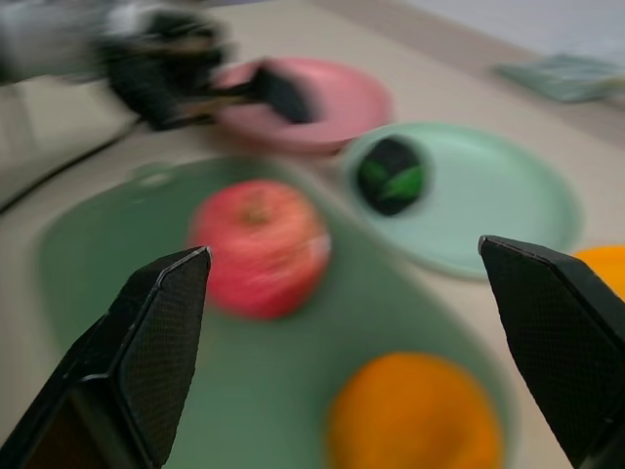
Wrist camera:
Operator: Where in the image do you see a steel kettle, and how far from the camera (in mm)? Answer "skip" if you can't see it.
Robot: skip
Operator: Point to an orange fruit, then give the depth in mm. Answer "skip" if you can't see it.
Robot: (416, 420), 151 mm
